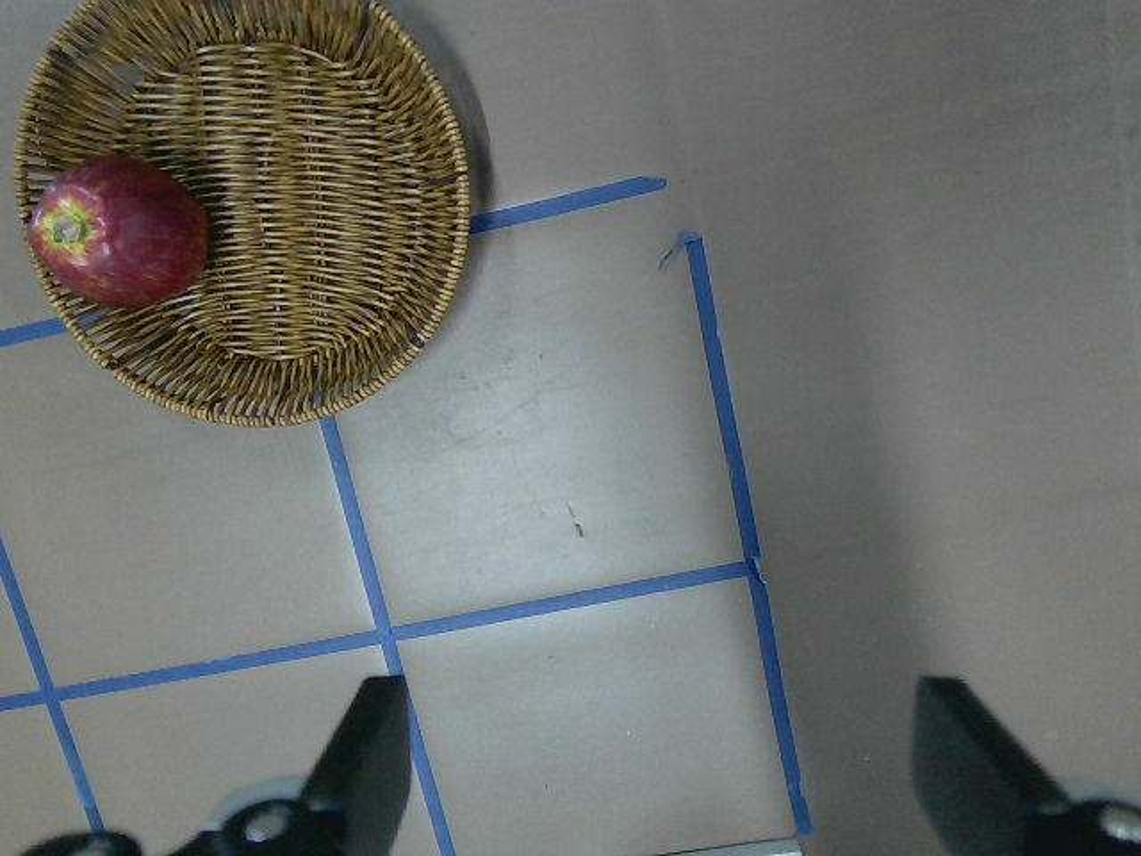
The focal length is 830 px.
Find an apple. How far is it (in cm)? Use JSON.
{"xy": [116, 230], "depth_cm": 41.1}
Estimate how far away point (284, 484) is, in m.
0.517
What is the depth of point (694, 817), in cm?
55.2
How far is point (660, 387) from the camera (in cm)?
49.3
